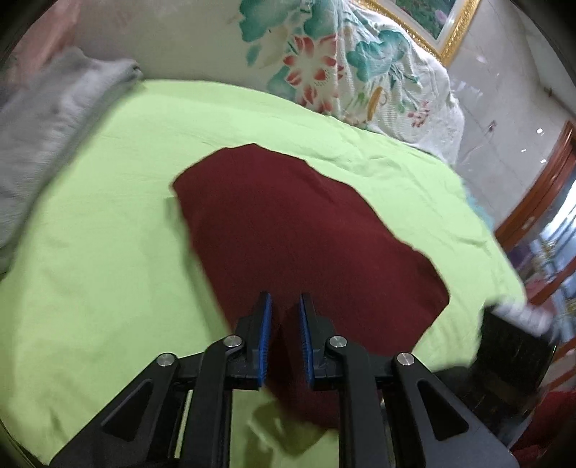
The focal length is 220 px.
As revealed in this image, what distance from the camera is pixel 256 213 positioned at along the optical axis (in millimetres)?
168

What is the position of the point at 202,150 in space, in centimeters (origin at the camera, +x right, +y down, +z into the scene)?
(-11.7, -13.2, 28.7)

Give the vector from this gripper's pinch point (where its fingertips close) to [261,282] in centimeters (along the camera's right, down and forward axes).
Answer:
(-1.4, -0.8, 1.3)

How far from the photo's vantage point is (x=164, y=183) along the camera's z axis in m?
0.23

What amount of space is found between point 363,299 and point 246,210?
11.1cm

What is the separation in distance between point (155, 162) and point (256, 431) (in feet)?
1.02

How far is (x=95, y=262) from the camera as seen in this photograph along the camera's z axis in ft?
0.49

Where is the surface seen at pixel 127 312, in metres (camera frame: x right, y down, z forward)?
(-0.125, 0.057, 0.140)

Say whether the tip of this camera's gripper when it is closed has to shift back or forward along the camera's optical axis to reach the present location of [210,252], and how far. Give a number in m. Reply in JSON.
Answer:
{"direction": "forward", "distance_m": 0.036}

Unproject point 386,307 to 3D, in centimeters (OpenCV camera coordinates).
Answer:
(8.3, 5.3, 15.9)

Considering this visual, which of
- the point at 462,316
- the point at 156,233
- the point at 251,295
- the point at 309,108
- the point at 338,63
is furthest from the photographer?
the point at 309,108

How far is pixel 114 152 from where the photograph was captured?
0.22m

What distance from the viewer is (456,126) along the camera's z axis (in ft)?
2.25

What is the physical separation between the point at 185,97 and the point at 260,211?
352mm

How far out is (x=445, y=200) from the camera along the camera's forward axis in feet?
1.81

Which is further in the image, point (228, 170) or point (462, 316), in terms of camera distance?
point (462, 316)

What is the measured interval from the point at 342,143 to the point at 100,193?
490mm

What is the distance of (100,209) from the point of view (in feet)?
0.58

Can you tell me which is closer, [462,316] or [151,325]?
[151,325]

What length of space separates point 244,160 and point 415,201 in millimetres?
426

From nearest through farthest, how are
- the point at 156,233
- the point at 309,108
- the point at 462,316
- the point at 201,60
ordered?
the point at 156,233, the point at 462,316, the point at 201,60, the point at 309,108

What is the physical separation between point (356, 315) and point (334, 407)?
6.5 cm

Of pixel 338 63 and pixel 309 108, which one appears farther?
pixel 309 108

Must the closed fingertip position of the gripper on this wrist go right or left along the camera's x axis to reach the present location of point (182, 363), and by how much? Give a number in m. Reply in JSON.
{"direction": "left", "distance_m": 0.037}

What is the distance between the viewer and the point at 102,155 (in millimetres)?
214

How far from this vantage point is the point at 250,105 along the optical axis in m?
0.40

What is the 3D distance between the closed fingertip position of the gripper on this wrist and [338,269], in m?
0.05
